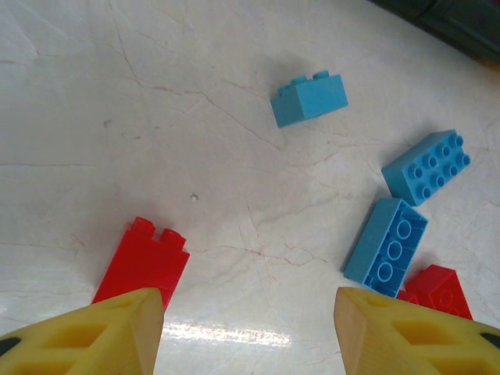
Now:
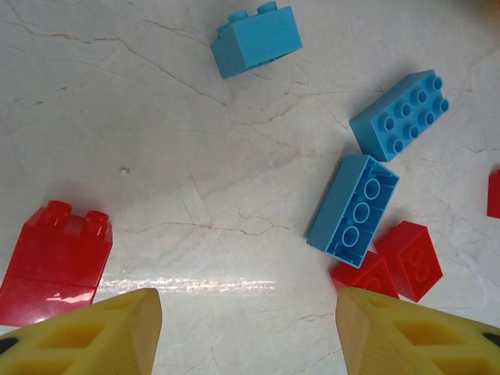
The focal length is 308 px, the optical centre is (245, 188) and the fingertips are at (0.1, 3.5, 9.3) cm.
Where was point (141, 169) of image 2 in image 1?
[207, 197]
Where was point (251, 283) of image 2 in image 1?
[291, 312]
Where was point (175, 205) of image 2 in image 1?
[232, 230]
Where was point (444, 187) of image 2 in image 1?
[468, 236]
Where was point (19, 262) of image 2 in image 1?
[117, 262]
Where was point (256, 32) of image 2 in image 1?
[313, 93]
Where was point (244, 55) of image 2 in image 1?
[304, 110]
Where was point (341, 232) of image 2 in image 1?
[376, 267]
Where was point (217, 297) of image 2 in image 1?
[261, 321]
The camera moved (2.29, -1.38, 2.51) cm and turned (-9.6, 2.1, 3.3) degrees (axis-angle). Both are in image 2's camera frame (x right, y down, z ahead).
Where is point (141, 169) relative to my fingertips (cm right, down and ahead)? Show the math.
Same point in image 1: (207, 197)
Lens distortion: small
Corrected for the turn = (207, 197) rotated by (9.6, -2.1, -3.3) degrees = (194, 148)
Shift in x = 194 − 141 = 53 px
Pixels from centre = 194 − 245 = -51 px
Depth = (focal length × move right − pixels from centre × move ahead) / shift = (308 × 2.29 − (-51) × 2.51) / 53 = (705.32 − (-128.01)) / 53 = 833.33 / 53 = 15.7 cm
Right of the camera = (x − centre x) × depth / focal length = (141 − 245) × 15.7 / 308 = -5.3 cm
Down from the camera = (y − centre y) × depth / focal length = (169 − 188) × 15.7 / 308 = -1.0 cm
From the fingertips = (right, down, depth) − fingertips = (-5.3, -1.0, 15.7) − (0.1, 3.5, 9.3) = (-5.4, -4.5, 6.4) cm
Between the fingers? no
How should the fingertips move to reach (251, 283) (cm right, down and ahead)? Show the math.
Same point in image 1: (291, 312)
Lens distortion: small
Corrected for the turn = (291, 312) rotated by (9.6, -2.1, -3.3) degrees = (283, 253)
Shift in x = 283 − 251 = 32 px
Pixels from centre = 283 − 245 = 38 px
Depth = (focal length × move right − pixels from centre × move ahead) / shift = (308 × 2.29 − 38 × 2.51) / 32 = (705.32 − 95.38) / 32 = 609.94 / 32 = 19.1 cm
Right of the camera = (x − centre x) × depth / focal length = (251 − 245) × 19.1 / 308 = 0.4 cm
Down from the camera = (y − centre y) × depth / focal length = (283 − 188) × 19.1 / 308 = 5.9 cm
From the fingertips = (right, down, depth) − fingertips = (0.4, 5.9, 19.1) − (0.1, 3.5, 9.3) = (0.3, 2.4, 9.8) cm
Between the fingers? no
